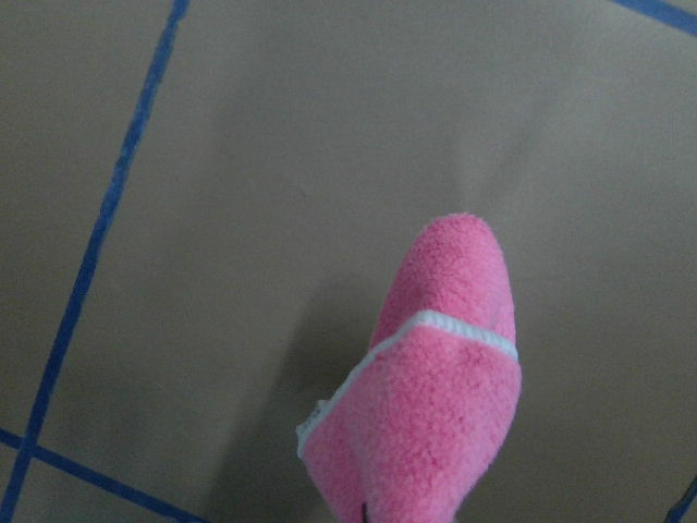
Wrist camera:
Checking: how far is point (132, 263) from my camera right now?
Approximately 12.3 in
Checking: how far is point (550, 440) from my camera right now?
Approximately 12.2 in
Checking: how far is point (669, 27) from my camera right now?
Approximately 10.6 in
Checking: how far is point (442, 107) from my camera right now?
Approximately 11.2 in
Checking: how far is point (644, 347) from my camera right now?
Approximately 11.7 in
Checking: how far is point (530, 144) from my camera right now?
Approximately 11.2 in
